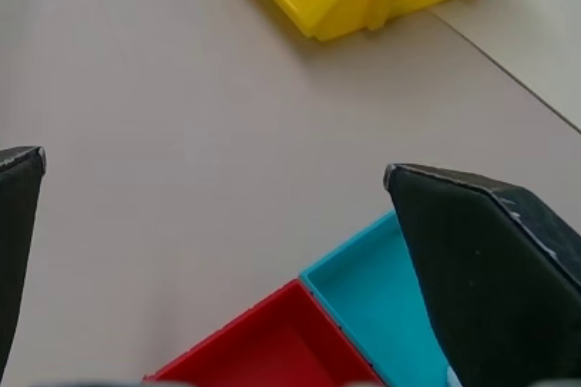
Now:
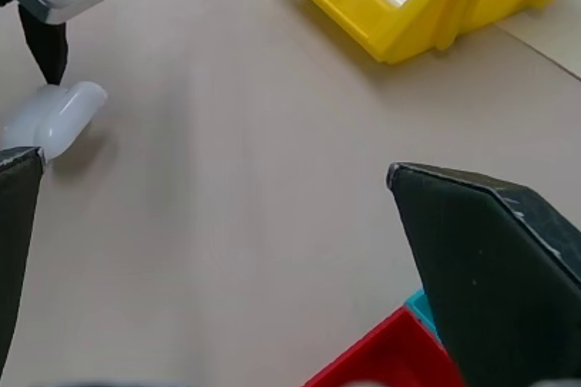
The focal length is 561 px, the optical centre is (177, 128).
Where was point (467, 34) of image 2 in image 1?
[400, 17]
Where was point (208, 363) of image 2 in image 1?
[103, 329]
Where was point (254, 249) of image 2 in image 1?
[163, 218]
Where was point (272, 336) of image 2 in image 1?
[171, 305]
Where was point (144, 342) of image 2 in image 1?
[40, 306]
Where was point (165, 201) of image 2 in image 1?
[78, 165]
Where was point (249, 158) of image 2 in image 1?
[169, 127]
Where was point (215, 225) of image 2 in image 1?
[127, 192]
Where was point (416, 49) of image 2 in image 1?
[347, 27]
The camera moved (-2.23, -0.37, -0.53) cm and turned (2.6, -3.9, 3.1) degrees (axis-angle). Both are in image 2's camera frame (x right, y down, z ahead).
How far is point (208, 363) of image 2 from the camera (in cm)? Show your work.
In image 1: (103, 329)
Lens distortion: small
With the camera's turn undone = (103, 329) rotated by (-2.6, 3.9, -3.1) degrees = (152, 360)
Parallax in x = 152 − 208 = -56 px
Pixels from centre = 152 − 177 = -25 px
Depth = (focal length × move right − pixels from centre × move ahead) / parallax = (561 × (-2.23) − (-25) × (-0.53)) / (-56) = (-1251.03 − 13.25) / (-56) = -1264.28 / (-56) = 22.6 cm
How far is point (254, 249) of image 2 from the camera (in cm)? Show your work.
In image 1: (163, 218)
Lens distortion: small
With the camera's turn undone = (163, 218) rotated by (-2.6, 3.9, -3.1) degrees = (207, 244)
Parallax in x = 207 − 254 = -47 px
Pixels from centre = 207 − 177 = 30 px
Depth = (focal length × move right − pixels from centre × move ahead) / parallax = (561 × (-2.23) − 30 × (-0.53)) / (-47) = (-1251.03 − (-15.9)) / (-47) = -1235.13 / (-47) = 26.3 cm
